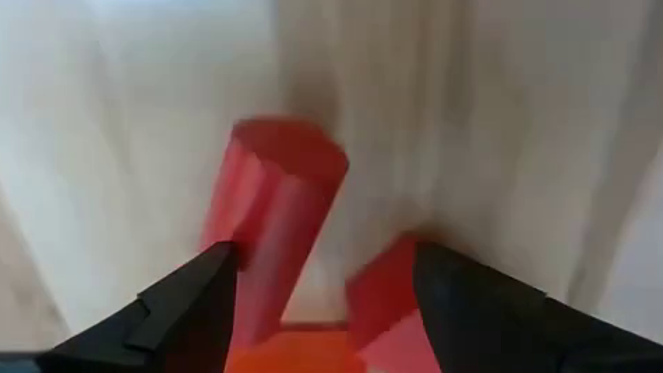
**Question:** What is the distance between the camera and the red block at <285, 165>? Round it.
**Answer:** Along the camera's viewing axis, the red block at <285, 165> is 11 centimetres out.

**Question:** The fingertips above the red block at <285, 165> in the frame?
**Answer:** No.

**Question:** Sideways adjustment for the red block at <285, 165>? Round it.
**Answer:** In the left-right direction, the red block at <285, 165> is displaced from the claw by 1 centimetre to the left.

